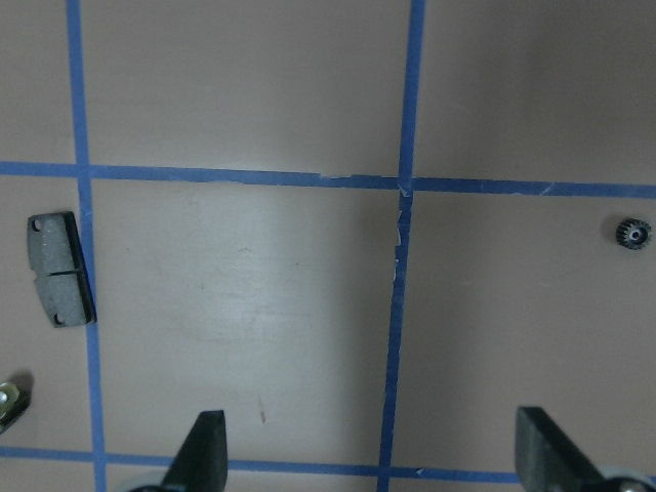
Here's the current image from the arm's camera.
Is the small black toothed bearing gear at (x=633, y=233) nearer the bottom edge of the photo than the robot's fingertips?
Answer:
no
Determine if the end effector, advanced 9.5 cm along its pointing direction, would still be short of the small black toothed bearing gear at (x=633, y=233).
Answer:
yes
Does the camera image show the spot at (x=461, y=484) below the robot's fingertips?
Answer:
yes
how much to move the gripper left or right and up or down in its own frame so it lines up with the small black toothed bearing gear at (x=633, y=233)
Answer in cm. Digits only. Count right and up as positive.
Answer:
(21.0, 4.6)
